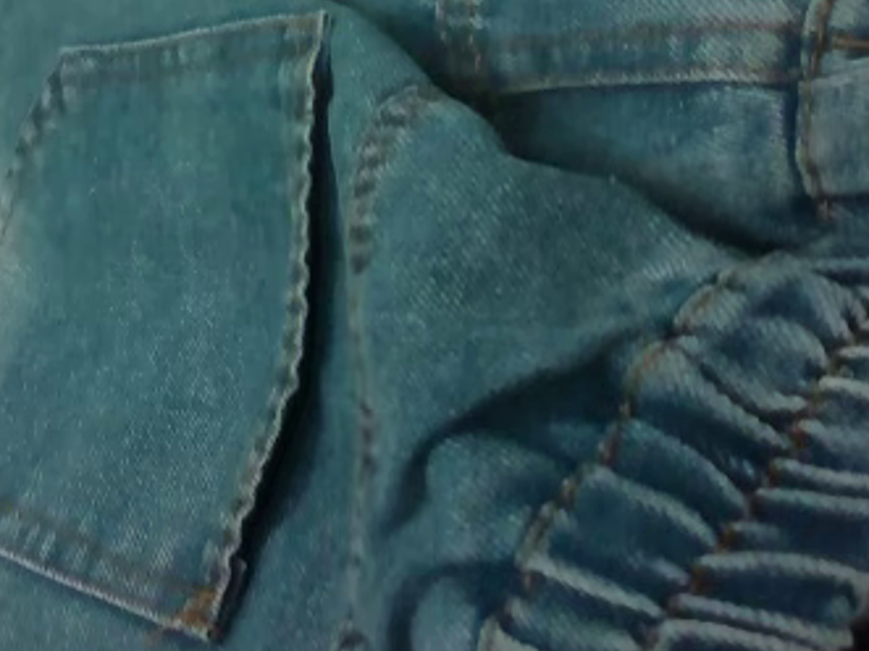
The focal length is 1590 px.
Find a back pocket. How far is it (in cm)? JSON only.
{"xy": [137, 276], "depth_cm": 32.8}
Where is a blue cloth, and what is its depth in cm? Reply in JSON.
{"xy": [437, 269], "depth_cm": 24.2}
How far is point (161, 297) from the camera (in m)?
0.320
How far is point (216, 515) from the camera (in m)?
0.275
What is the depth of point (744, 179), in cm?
22.5
